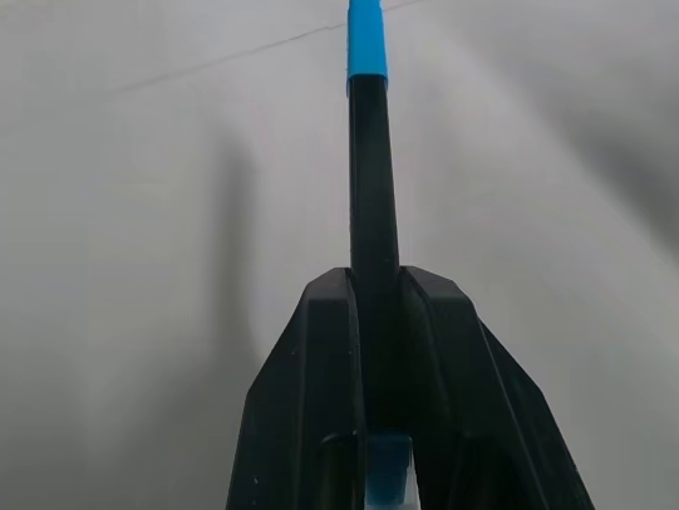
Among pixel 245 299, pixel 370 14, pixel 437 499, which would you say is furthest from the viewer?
pixel 245 299

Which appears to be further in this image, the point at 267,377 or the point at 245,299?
the point at 245,299

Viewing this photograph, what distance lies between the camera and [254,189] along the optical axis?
19.4 cm

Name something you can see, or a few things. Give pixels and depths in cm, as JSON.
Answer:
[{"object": "marker", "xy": [372, 192], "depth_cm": 9.9}, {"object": "cap", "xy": [364, 35], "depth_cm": 11.8}]

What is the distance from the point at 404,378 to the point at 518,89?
0.615 feet

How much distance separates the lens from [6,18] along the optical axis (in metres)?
0.258

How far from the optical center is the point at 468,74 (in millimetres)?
230

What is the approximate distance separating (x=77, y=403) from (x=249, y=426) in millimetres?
111

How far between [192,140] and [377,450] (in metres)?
0.168

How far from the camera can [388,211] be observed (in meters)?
0.096

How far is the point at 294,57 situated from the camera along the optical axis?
9.30 inches

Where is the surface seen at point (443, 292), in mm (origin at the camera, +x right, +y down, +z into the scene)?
(16, 6, 79)

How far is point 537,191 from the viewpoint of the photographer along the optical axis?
0.193 m

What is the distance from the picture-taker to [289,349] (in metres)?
0.071

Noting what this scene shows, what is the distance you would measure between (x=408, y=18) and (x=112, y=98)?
0.151 meters

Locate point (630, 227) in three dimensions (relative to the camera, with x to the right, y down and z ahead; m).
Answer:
(0.108, -0.010, 0.185)

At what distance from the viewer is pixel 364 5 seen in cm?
12.4

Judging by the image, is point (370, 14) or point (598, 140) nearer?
point (370, 14)
